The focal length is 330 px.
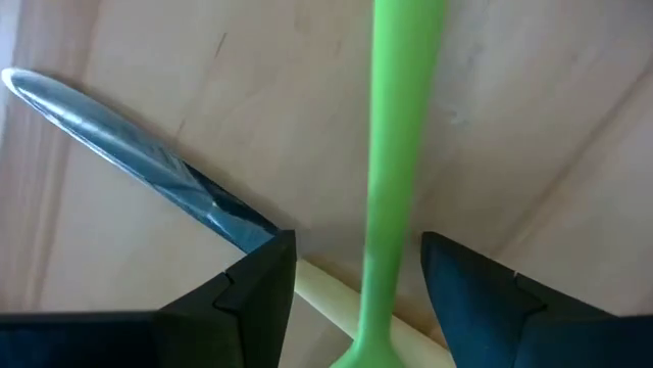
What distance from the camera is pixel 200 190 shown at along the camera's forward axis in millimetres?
109

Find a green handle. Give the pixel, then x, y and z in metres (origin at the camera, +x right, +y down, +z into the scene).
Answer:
[400,153], at (0.021, -0.010, 0.097)

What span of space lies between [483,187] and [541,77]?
0.035 meters

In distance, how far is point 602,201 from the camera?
0.103 m

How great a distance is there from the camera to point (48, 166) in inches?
4.50

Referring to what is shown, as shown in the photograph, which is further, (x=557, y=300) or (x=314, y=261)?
(x=314, y=261)

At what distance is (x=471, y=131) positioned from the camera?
98mm

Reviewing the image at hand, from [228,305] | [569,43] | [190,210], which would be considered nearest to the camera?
[228,305]

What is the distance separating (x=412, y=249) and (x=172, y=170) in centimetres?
8.4

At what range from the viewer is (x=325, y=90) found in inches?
3.86

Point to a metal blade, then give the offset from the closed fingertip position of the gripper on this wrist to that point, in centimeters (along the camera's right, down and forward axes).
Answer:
[123, 144], offset (-7.6, -3.3, -0.5)

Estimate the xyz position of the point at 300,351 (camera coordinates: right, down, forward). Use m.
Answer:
(-0.012, 0.067, 0.135)

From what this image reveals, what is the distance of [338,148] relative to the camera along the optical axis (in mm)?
104

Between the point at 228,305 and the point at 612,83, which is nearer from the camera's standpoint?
the point at 228,305

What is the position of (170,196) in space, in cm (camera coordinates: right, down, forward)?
(-5.3, 0.3, 11.1)

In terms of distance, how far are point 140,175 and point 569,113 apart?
13.4cm

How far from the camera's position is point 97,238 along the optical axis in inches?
4.85

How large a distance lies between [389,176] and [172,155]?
0.231 ft

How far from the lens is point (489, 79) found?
0.305ft

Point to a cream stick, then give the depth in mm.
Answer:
[324,289], 115 mm
